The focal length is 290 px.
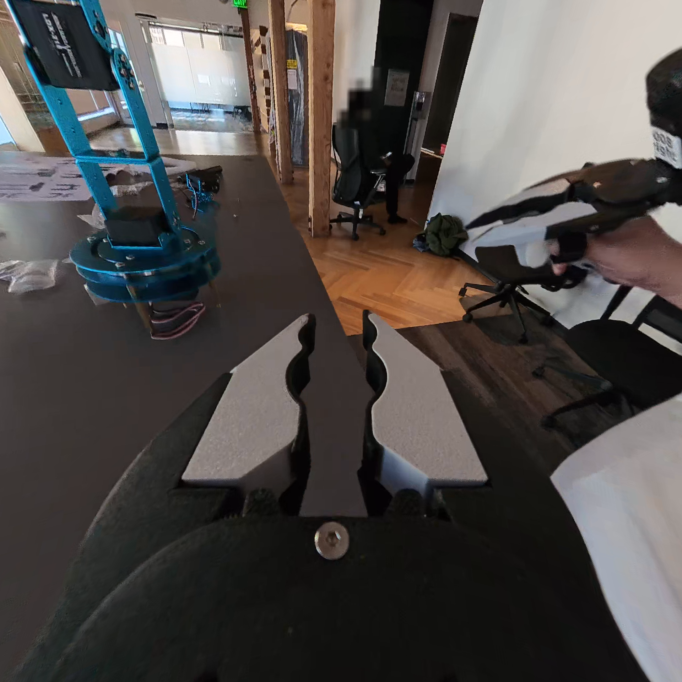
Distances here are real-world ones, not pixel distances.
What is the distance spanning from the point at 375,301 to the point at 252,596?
2266 mm

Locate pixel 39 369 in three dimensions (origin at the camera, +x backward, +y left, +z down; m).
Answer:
(-0.245, 0.258, 0.025)

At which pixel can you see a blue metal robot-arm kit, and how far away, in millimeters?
[144,254], 253 millimeters

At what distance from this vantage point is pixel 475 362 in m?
1.808

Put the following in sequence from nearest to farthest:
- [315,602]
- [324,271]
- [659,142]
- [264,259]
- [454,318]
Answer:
[315,602]
[659,142]
[264,259]
[454,318]
[324,271]

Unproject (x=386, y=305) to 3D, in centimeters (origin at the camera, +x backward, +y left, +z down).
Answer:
(-223.4, -35.4, -27.6)

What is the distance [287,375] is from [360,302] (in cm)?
217.1

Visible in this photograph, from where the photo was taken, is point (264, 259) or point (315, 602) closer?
point (315, 602)

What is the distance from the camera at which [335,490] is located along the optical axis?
0.611 feet

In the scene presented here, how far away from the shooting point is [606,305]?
5.985 ft

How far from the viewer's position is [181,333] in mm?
289

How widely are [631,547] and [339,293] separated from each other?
2215mm

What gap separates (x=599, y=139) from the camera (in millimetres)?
1722

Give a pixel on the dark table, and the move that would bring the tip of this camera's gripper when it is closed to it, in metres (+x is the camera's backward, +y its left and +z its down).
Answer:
(110,387), offset (-0.082, 0.189, 0.052)

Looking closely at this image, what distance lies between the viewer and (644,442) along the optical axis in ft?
0.660

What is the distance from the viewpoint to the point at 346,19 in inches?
182.51

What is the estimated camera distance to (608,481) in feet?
0.672

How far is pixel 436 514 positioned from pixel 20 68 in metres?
7.765

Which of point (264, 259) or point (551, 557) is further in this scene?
point (264, 259)
